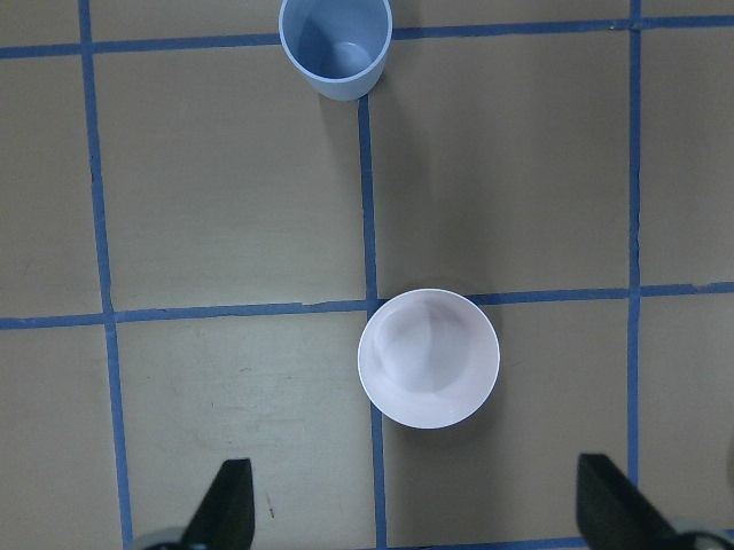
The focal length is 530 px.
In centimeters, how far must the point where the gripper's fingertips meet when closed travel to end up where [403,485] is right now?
36.6

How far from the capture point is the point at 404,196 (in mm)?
476

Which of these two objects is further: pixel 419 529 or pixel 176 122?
pixel 419 529

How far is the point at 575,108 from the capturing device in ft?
1.542

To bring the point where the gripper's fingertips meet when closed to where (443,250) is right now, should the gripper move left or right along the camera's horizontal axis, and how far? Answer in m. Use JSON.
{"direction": "right", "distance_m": 0.053}

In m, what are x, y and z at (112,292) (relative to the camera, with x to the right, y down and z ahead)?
(-0.235, 0.017, 0.481)

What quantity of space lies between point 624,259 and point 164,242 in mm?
416

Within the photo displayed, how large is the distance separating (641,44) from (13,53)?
0.553 meters

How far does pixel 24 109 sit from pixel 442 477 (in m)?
0.503

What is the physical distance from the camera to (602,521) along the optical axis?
13.0cm

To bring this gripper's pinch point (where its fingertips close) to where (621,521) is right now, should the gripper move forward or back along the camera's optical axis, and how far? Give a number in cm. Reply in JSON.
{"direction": "back", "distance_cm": 4.1}

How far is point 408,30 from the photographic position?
0.466 metres

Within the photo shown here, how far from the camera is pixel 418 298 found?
1.547ft

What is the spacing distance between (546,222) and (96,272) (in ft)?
1.339

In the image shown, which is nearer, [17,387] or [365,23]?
[365,23]

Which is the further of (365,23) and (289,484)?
(289,484)

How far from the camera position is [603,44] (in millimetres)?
465

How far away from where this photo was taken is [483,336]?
0.463 meters

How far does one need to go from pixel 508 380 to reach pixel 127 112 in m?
0.419

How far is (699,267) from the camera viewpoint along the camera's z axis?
1.582ft

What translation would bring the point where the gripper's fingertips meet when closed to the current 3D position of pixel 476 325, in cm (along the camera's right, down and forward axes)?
(8.0, -1.3, 30.5)

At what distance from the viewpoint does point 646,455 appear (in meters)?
0.497

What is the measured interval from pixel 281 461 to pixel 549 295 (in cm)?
29.2

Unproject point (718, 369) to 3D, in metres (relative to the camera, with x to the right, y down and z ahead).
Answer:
(0.321, 0.089, 0.490)

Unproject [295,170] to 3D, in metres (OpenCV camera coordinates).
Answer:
(-0.068, -0.093, 0.473)
